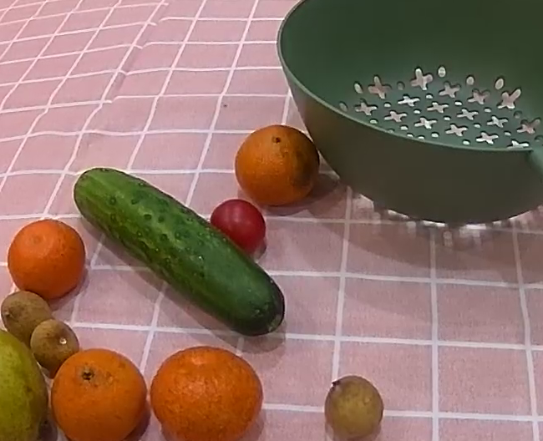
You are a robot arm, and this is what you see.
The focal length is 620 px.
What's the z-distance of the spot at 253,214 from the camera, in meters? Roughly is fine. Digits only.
0.33
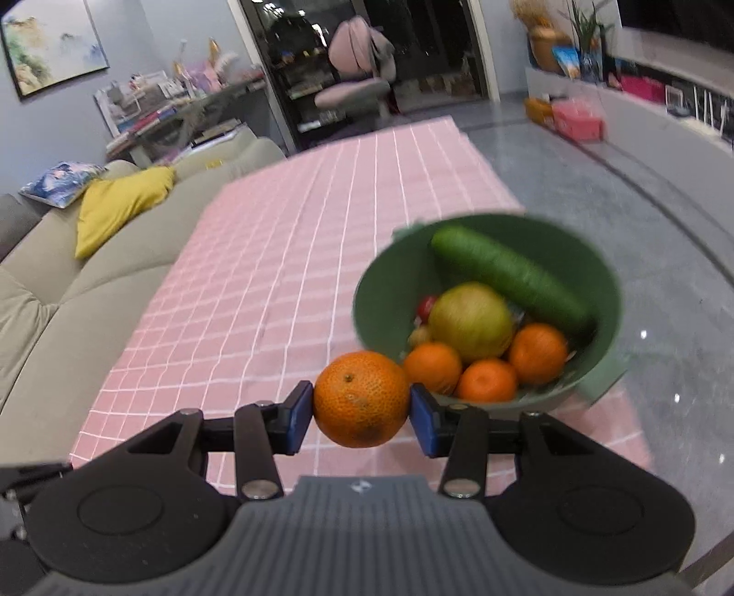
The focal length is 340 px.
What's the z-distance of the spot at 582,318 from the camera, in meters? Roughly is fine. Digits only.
0.21
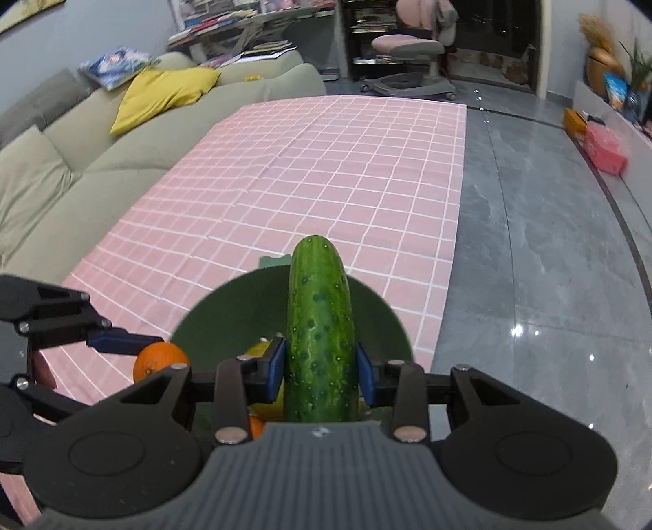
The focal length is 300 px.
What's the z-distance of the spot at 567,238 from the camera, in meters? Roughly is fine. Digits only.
0.82
